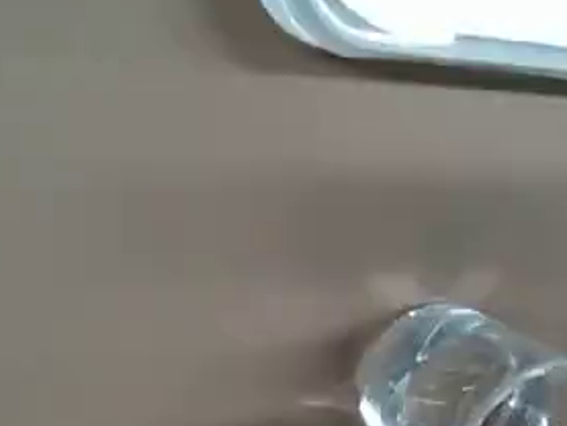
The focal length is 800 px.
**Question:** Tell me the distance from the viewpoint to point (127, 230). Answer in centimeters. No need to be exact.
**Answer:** 22

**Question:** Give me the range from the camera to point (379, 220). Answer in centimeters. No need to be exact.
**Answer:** 24

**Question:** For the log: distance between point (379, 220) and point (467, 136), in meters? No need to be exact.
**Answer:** 0.04

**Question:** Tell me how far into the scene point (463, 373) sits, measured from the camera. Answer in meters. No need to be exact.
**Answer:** 0.21

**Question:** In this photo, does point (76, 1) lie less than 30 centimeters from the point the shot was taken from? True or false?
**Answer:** true

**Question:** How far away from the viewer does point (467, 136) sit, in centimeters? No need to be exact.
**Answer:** 24

